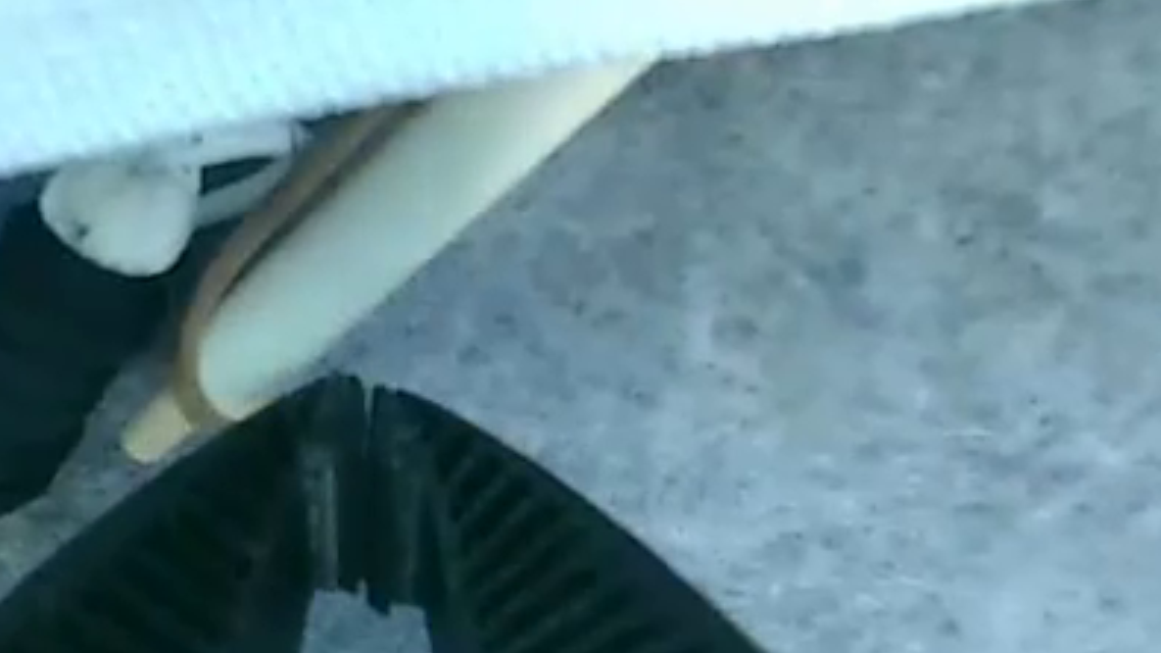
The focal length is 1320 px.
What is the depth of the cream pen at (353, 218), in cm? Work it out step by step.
Physical size ≈ 1.5 cm
Opposite edges: (300, 160), (407, 278)
Size in pixels = √((407 - 300)² + (278 - 160)²) = 159 px
Depth = focal length · physical size / size in pixels = 1320 · 1.5 / 159 = 12.5 cm
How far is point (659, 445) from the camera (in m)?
0.145
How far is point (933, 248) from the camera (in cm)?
13.3
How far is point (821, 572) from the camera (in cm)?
15.4
